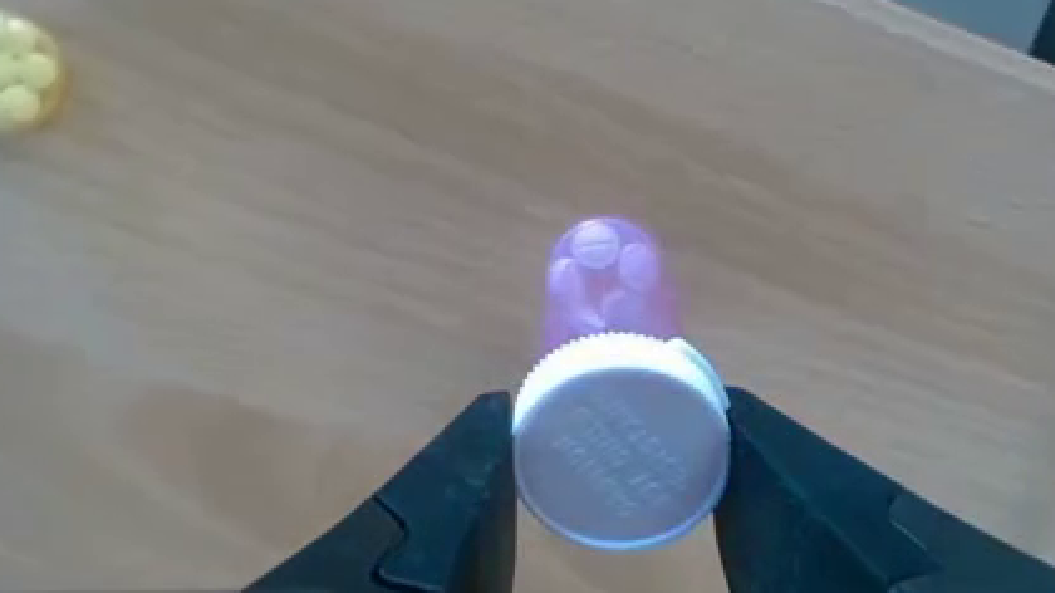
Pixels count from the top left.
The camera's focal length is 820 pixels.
How wide is the white cap near (621, 430), for grasping purposes in centimeters? Tell me briefly.
Answer:
Edge to edge, the white cap near (621, 430) spans 2.4 cm.
